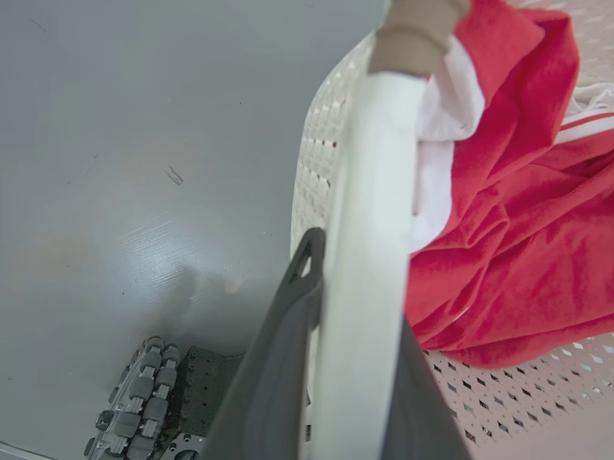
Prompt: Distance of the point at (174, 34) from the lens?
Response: roughly 32.6cm

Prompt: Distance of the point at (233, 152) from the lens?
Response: roughly 37.8cm

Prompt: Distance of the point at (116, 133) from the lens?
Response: roughly 34.1cm

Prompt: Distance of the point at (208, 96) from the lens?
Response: roughly 35.2cm

